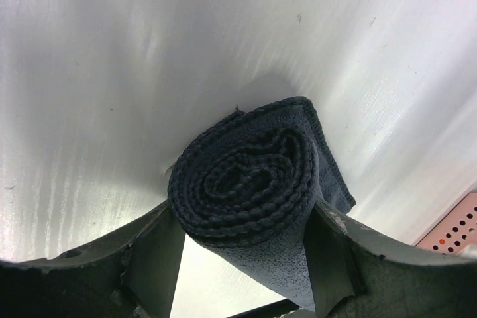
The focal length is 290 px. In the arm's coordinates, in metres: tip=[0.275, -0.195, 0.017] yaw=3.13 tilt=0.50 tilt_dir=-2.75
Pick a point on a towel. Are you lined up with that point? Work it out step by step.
Towel: at (256, 169)
Going straight down, the gripper lands at: (241, 195)
Error right in the image: about 0.001 m
Error up in the image: about 0.029 m
Image right, in the arm's axes = (cos(yaw), sin(yaw)) = (cos(3.13), sin(3.13)) = (-1.000, 0.012)
Image up, in the arm's axes = (-sin(yaw), cos(yaw)) = (-0.012, -1.000)
Move = error right * image right + error up * image up = 0.001 * (-1.000, 0.012) + 0.029 * (-0.012, -1.000) = (-0.001, -0.029) m
Target = tip + move = (0.275, -0.195) + (-0.001, -0.029) = (0.274, -0.224) m
Length of the move = sqrt((-0.001)^2 + (-0.029)^2) = 0.029 m
Lined up (within 0.02 m)? 0.029 >= 0.02, so no
